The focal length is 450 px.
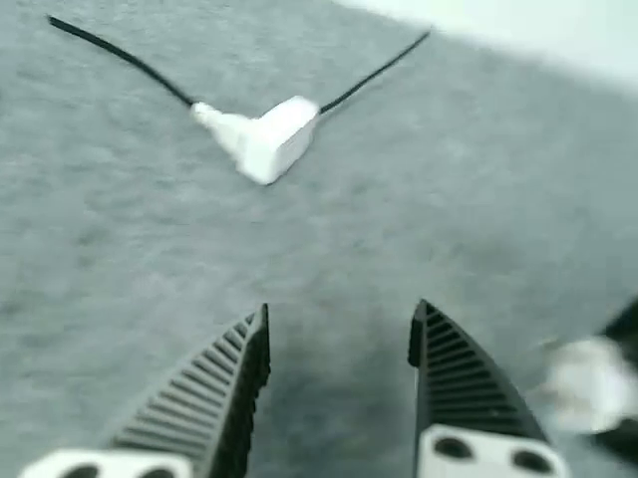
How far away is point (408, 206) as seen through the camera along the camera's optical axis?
0.728ft

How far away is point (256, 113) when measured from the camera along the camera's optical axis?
23.5cm

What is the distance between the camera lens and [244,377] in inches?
3.93

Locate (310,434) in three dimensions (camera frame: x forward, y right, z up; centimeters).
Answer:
(16.2, 0.1, -7.0)

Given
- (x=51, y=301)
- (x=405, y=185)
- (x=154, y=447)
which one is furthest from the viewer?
(x=405, y=185)

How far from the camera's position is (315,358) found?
17.5 centimetres

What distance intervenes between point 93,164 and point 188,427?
5.92 inches

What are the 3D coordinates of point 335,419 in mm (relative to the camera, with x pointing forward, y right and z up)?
(166, 10, -67)

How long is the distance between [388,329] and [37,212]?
149mm

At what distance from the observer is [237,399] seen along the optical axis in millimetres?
94

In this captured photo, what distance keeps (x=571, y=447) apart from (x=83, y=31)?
0.981 ft

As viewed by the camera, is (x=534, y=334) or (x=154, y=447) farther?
(x=534, y=334)

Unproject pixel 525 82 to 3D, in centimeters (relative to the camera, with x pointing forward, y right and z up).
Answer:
(30.1, 14.4, 10.4)

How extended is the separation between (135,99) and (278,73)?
79 millimetres

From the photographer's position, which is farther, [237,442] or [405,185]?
[405,185]

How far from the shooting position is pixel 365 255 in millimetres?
202

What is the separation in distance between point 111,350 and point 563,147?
0.874 ft

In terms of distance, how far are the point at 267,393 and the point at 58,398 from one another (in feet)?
0.23

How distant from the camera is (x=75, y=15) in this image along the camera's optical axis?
241 millimetres

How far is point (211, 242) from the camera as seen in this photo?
0.19 m

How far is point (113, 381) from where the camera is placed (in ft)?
0.52

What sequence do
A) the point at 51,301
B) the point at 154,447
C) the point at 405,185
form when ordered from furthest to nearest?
the point at 405,185, the point at 51,301, the point at 154,447

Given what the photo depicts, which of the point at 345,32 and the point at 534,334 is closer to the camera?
the point at 534,334
